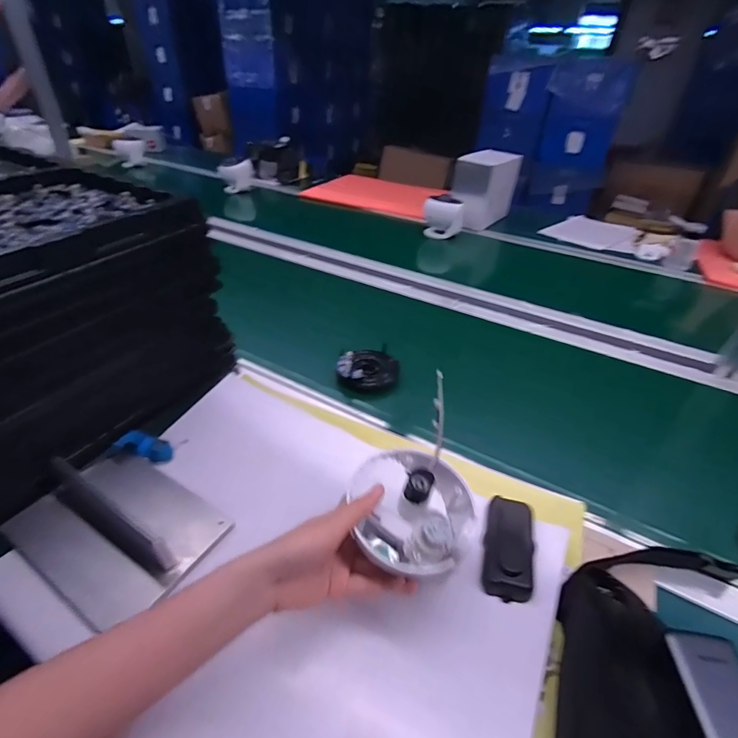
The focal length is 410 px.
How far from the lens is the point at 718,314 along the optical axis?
1.226m

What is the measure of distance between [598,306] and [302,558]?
127.5 cm

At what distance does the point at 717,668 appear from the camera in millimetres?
308

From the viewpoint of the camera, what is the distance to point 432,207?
122.7cm

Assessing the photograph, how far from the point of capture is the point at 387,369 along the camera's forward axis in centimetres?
67.5

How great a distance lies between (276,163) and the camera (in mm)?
1642

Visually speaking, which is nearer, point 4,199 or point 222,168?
point 4,199

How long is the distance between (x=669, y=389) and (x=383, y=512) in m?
0.671

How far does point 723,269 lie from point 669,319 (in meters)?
0.283

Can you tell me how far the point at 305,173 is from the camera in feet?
5.929

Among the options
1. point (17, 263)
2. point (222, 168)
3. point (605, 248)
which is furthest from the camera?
point (222, 168)

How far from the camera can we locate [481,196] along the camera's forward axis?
1229 millimetres

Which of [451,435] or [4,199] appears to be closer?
[4,199]

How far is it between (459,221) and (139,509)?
1106 mm

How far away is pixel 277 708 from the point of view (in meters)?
0.325

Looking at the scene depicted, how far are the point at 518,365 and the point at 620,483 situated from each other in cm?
30.9

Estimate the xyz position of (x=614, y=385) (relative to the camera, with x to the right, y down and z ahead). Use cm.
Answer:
(48.8, 3.2, 80.8)

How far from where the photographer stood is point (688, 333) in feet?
4.274

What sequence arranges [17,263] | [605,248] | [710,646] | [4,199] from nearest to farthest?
[710,646]
[17,263]
[4,199]
[605,248]

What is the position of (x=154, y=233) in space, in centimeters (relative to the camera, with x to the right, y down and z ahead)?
(-24.4, -15.4, 46.3)

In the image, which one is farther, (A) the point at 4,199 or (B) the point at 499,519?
(A) the point at 4,199

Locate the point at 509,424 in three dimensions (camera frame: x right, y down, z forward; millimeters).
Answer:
(317, 125, 919)

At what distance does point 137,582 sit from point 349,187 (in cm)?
155.8
